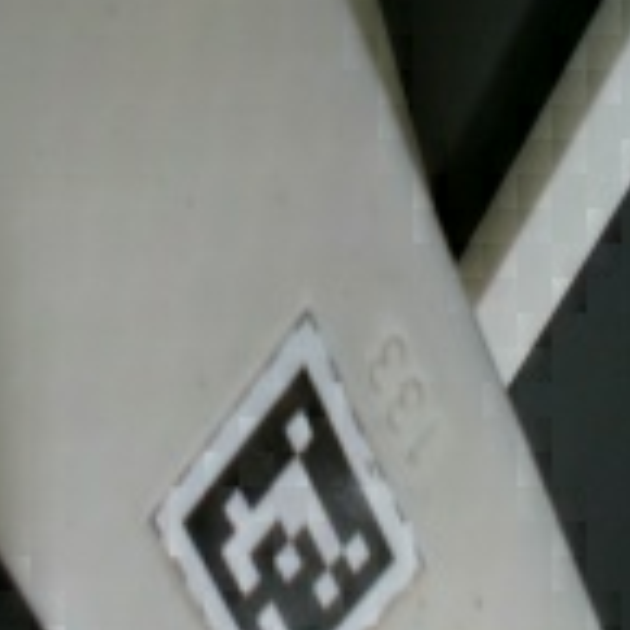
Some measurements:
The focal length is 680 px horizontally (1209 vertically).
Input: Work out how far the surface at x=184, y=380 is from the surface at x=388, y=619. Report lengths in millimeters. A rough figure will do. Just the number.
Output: 32
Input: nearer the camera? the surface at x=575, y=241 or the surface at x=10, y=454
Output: surface at x=10, y=454
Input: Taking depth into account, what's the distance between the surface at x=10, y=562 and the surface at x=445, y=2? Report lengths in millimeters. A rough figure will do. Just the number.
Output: 192
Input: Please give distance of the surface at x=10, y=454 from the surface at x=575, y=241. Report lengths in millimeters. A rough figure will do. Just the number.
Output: 190
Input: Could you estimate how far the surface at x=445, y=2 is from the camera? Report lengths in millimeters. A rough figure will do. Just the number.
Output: 241
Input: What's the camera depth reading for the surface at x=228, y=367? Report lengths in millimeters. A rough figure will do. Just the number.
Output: 83
